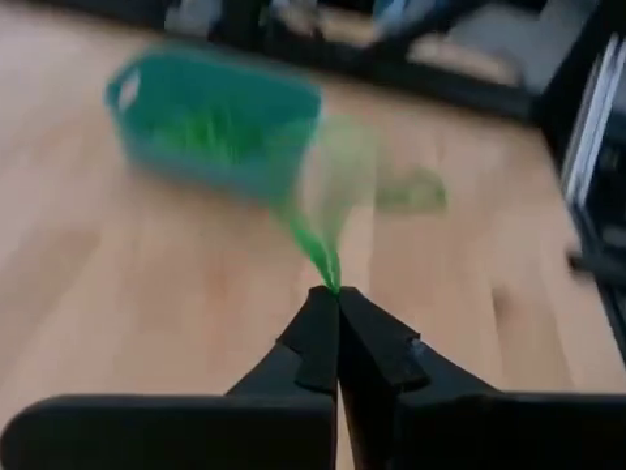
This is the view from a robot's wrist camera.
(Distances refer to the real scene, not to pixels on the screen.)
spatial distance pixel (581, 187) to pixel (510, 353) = 21.9 cm.
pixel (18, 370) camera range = 21.8 cm.
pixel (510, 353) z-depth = 29.1 cm.
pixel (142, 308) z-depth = 25.6 cm.
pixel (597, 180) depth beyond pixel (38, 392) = 28.7 cm.
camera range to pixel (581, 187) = 41.9 cm.
